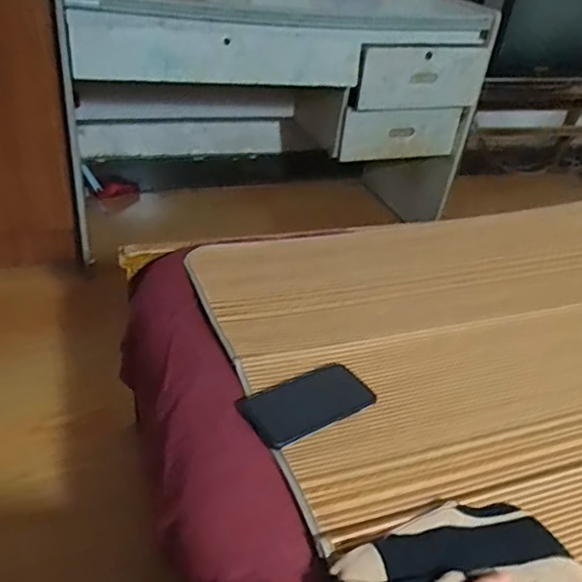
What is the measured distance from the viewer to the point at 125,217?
2.068m

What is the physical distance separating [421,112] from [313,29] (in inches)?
16.54

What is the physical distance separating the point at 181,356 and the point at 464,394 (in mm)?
373

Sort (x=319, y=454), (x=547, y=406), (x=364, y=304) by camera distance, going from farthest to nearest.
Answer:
1. (x=364, y=304)
2. (x=547, y=406)
3. (x=319, y=454)

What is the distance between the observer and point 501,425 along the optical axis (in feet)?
2.211

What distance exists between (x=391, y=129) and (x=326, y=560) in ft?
4.400

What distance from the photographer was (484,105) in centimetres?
213.2

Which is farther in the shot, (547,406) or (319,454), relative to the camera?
(547,406)

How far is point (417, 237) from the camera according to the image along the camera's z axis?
1.058m

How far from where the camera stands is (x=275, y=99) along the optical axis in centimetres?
182.5

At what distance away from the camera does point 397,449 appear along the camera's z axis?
2.070ft

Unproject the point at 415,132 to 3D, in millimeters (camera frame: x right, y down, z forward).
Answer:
(360, -459, 1637)

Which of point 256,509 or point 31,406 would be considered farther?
point 31,406

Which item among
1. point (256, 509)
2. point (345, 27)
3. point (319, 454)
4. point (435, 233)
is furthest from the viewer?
point (345, 27)

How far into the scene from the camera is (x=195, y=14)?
1.246 meters

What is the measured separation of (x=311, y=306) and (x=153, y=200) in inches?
53.63

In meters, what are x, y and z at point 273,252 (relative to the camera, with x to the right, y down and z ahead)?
(-0.029, -0.063, 0.936)

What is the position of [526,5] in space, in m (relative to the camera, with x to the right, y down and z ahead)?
(0.722, -0.872, 1.748)

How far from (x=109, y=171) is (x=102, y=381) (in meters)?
1.020

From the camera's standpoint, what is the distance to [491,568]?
0.519 m

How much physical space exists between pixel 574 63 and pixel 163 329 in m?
1.737

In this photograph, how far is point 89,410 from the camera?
1180 millimetres

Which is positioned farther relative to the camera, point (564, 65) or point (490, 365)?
point (564, 65)
